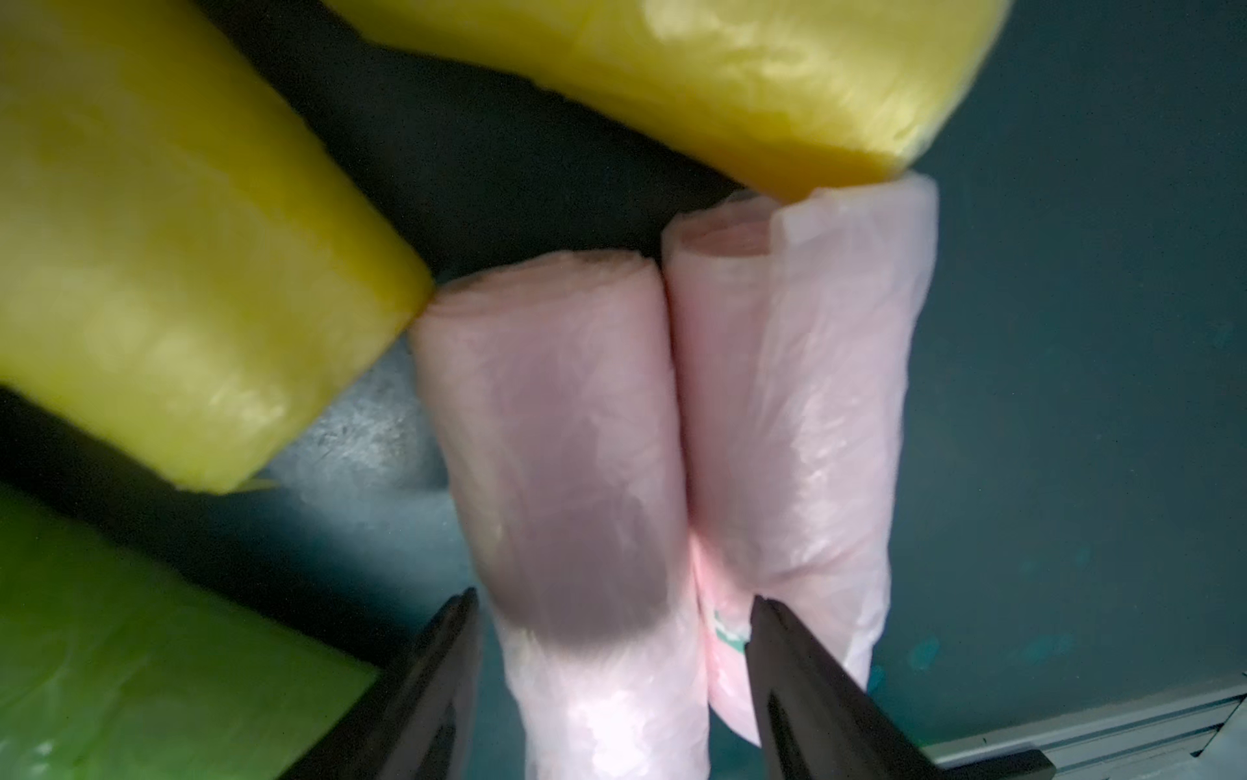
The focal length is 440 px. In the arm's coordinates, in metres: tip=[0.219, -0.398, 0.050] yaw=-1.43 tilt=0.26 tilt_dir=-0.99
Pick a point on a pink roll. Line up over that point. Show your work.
Pink roll: at (595, 643)
Spot straight below the gripper: (618, 625)
Offset right in the image: about -0.007 m
Offset up in the image: about 0.004 m
Image right, in the arm's axes = (cos(yaw), sin(yaw)) = (cos(-1.43), sin(-1.43)) = (0.140, -0.990)
Image up, in the arm's axes = (-sin(yaw), cos(yaw)) = (0.990, 0.140)
Move = offset right * image right + offset up * image up = -0.007 * (0.140, -0.990) + 0.004 * (0.990, 0.140) = (0.003, 0.007) m
New position = tip + move = (0.219, -0.398) + (0.003, 0.007) = (0.222, -0.391) m
Distance to move = sqrt(0.003^2 + 0.007^2) = 0.008 m
Lined up before the move (within 0.02 m)? 0.008 < 0.02, so yes
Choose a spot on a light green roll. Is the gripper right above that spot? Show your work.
Light green roll: at (153, 684)
Spot straight below the gripper: (618, 625)
Offset right in the image: about -0.091 m
Offset up in the image: about 0.000 m
Image right, in the arm's axes = (cos(yaw), sin(yaw)) = (cos(-1.43), sin(-1.43)) = (0.140, -0.990)
Image up, in the arm's axes = (-sin(yaw), cos(yaw)) = (0.990, 0.140)
Move = offset right * image right + offset up * image up = -0.091 * (0.140, -0.990) + 0.000 * (0.990, 0.140) = (-0.013, 0.090) m
New position = tip + move = (0.219, -0.398) + (-0.013, 0.090) = (0.206, -0.308) m
Distance to move = sqrt((-0.013)^2 + 0.090^2) = 0.091 m
Lined up (within 0.02 m)? 0.091 >= 0.02, so no
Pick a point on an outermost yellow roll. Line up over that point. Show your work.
Outermost yellow roll: at (210, 283)
Spot straight below the gripper: (618, 625)
Offset right in the image: about -0.057 m
Offset up in the image: about 0.072 m
Image right, in the arm's axes = (cos(yaw), sin(yaw)) = (cos(-1.43), sin(-1.43)) = (0.140, -0.990)
Image up, in the arm's axes = (-sin(yaw), cos(yaw)) = (0.990, 0.140)
Move = offset right * image right + offset up * image up = -0.057 * (0.140, -0.990) + 0.072 * (0.990, 0.140) = (0.063, 0.067) m
New position = tip + move = (0.219, -0.398) + (0.063, 0.067) = (0.282, -0.331) m
Distance to move = sqrt(0.063^2 + 0.067^2) = 0.092 m
Lined up before the move (within 0.02 m)? 0.092 >= 0.02, so no
